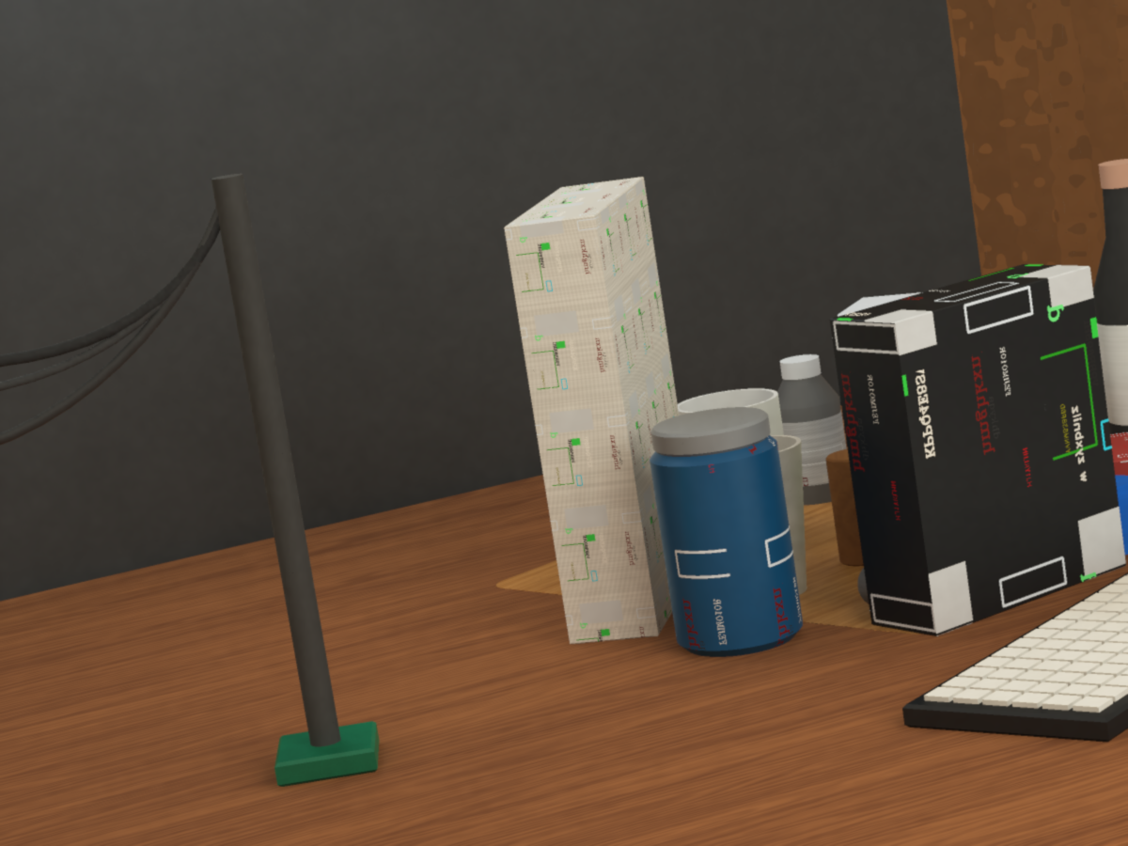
**is the bottle at column 811, row 421 more distant from the lens than the box at column 597, row 398**
Yes

**Camera-wise, the surface at column 986, row 4 or the jar at column 725, row 532, which is closer?**
The jar at column 725, row 532

**Quick sanity check: the surface at column 1115, row 560 more than 300 centimeters out from the camera?**
No

**Check: the surface at column 1089, row 386 nearer than 90 centimeters to camera?**
No

**What depth does the camera see the surface at column 1093, row 525 at in centimeters?**
About 193 centimeters

**The surface at column 671, row 29 — depth in centimeters?**
About 254 centimeters

**please estimate depth for the surface at column 395, row 164
Measure in centimeters.**
About 246 centimeters

**Estimate the distance from the camera to the surface at column 790, row 344. Measure in centimeters.**
About 262 centimeters

